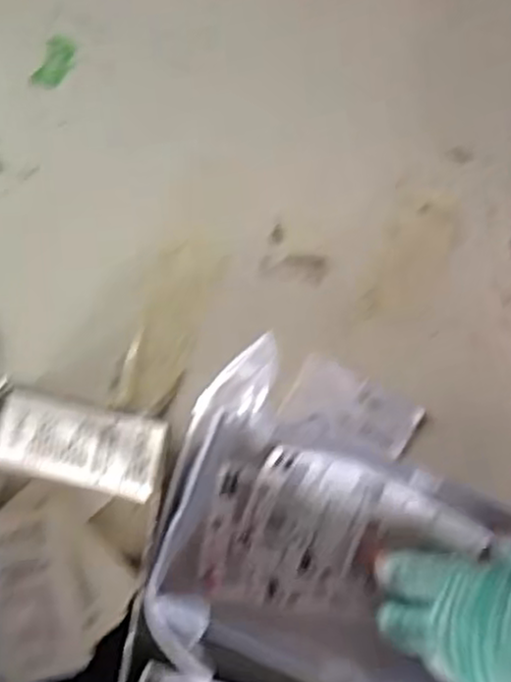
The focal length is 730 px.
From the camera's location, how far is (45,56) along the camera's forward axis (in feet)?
1.63

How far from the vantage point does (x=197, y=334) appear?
0.47 metres

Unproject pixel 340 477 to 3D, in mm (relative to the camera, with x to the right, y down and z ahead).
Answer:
(46, 77, 435)

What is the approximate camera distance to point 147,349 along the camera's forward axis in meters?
0.47

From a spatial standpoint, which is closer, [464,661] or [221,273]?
[464,661]

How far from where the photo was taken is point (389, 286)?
0.50 m

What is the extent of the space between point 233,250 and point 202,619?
0.23m

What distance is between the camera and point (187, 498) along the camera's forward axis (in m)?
0.40

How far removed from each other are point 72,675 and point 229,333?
0.719 feet

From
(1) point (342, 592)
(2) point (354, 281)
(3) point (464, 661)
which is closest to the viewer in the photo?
(3) point (464, 661)

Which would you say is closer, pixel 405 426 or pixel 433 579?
pixel 433 579

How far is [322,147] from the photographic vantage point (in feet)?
1.67

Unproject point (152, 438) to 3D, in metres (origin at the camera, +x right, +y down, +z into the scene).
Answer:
(-0.058, 0.053, 0.401)

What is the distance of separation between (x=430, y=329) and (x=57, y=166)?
272 millimetres

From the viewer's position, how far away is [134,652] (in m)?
0.38

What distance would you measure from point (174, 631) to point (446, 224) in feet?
1.01

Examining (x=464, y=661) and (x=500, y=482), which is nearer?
(x=464, y=661)

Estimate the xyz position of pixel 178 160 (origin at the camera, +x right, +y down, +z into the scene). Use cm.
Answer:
(-5.5, -12.6, 49.9)

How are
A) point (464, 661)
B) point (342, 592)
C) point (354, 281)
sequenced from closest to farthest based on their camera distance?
1. point (464, 661)
2. point (342, 592)
3. point (354, 281)

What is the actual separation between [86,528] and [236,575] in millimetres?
92

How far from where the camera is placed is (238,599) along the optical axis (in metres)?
0.43

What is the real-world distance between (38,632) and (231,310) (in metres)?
0.22

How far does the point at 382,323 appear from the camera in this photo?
0.49 meters
